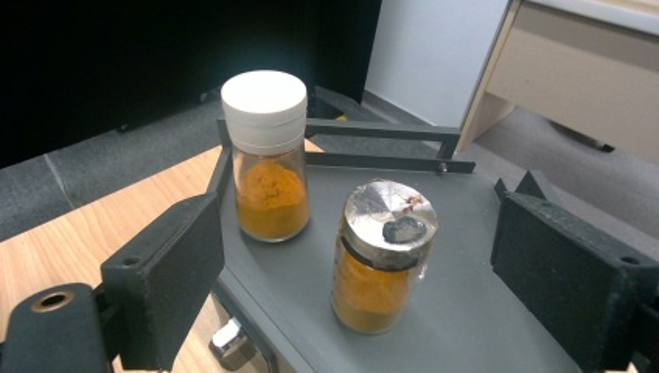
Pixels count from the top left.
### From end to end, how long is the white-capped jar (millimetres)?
Physically, the white-capped jar is about 141 mm in length.

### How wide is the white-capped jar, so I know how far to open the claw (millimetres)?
The true width of the white-capped jar is 51 mm.

